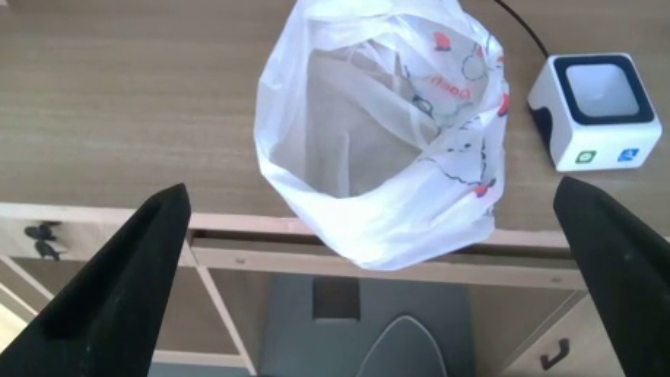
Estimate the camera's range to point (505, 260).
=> 55.1 centimetres
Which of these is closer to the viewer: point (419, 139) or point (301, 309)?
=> point (419, 139)
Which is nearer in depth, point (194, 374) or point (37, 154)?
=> point (37, 154)
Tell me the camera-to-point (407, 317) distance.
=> 113.3 centimetres
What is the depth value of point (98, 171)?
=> 49.8 centimetres
